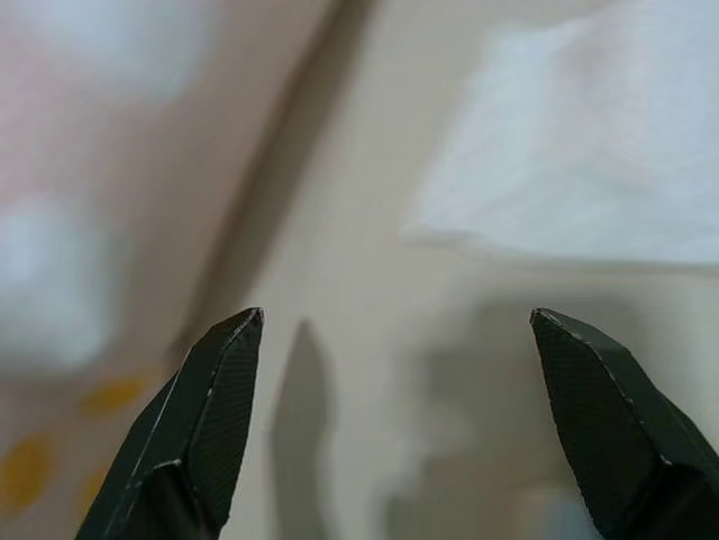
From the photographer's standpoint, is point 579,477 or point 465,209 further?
point 465,209

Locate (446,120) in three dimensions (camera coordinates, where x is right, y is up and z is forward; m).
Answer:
(0.028, 0.044, 0.142)

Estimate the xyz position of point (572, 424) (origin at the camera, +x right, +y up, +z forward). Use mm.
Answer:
(42, -32, 89)

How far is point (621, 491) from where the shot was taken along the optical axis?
2.91 inches

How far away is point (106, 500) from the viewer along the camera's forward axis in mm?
61

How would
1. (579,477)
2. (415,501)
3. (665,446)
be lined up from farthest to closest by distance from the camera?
(415,501) > (579,477) > (665,446)

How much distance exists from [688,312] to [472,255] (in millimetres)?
50

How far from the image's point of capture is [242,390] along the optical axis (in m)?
0.090

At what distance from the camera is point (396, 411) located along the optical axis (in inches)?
4.67

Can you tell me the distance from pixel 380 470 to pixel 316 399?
0.082 ft

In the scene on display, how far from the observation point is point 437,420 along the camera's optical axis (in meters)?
0.114

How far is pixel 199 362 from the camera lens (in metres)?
0.081

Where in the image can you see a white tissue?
(595, 169)

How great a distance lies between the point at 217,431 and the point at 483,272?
0.078 metres

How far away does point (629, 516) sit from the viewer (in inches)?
2.89

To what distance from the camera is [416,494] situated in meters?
0.109

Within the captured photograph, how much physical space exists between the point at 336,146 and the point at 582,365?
4.16 inches

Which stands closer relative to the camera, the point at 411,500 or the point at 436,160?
the point at 411,500
